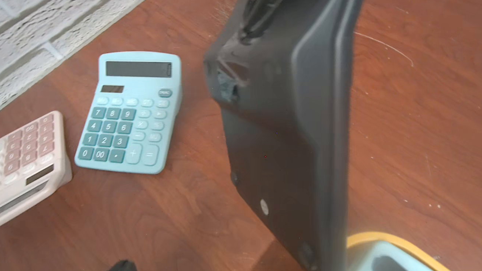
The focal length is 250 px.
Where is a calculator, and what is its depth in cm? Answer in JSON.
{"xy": [125, 140], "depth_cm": 30.2}
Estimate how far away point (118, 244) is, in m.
0.267
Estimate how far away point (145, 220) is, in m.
0.275
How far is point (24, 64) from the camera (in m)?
0.415
